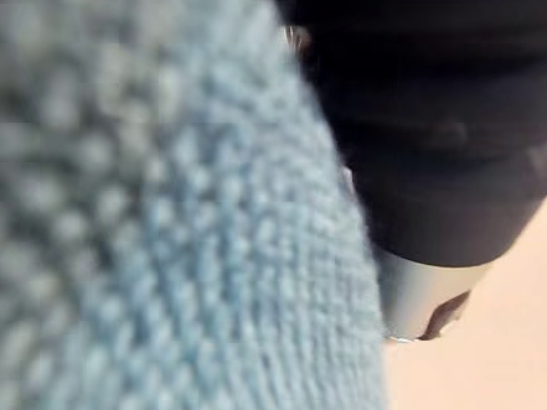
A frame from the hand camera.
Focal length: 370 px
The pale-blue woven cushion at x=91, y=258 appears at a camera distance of 44 mm.
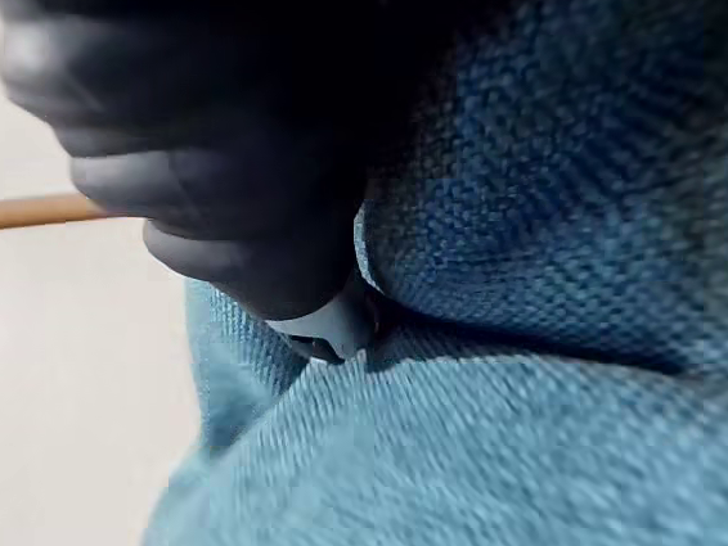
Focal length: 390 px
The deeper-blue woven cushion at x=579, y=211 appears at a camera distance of 54 mm.
